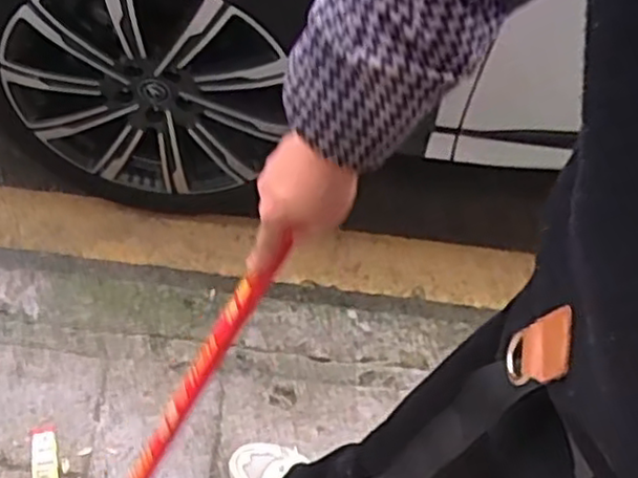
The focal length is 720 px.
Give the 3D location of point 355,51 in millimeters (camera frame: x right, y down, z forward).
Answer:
(21, -111, 433)

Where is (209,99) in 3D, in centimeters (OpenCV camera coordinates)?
(-18.6, -23.7, 120.2)

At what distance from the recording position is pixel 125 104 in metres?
1.239

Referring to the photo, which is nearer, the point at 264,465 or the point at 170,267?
the point at 264,465

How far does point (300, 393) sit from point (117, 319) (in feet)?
1.143

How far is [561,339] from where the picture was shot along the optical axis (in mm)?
312

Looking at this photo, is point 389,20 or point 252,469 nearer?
point 389,20

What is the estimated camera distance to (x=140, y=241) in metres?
1.446

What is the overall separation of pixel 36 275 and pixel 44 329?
0.393 ft

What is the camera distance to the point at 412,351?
1308 mm

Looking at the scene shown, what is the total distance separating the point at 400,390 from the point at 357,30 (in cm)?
93.1

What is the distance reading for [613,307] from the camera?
0.763ft

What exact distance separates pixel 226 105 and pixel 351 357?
49.1 cm

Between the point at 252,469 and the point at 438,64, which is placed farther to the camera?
the point at 252,469

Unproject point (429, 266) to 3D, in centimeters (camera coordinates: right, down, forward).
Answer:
(22.4, 5.7, 151.9)

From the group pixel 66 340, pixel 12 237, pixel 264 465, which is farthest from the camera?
pixel 12 237

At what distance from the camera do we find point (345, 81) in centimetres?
44.9

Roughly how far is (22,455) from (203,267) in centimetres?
49.7

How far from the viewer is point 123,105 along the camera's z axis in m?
1.241

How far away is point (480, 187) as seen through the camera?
5.235ft

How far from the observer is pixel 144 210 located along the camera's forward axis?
1.463 m

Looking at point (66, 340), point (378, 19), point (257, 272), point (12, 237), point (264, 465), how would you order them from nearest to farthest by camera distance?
point (378, 19) → point (257, 272) → point (264, 465) → point (66, 340) → point (12, 237)

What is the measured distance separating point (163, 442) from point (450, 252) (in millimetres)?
941
